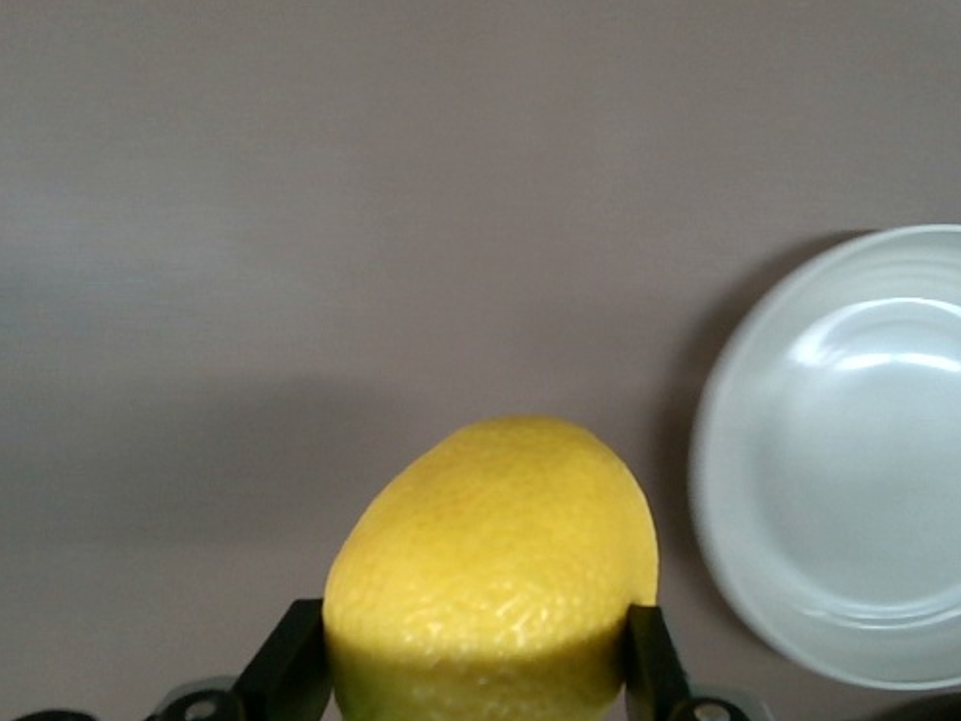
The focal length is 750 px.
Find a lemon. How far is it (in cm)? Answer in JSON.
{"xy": [490, 600], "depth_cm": 12.4}
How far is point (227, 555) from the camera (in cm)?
31.9
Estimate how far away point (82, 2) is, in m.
0.290
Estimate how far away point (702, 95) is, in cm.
30.9
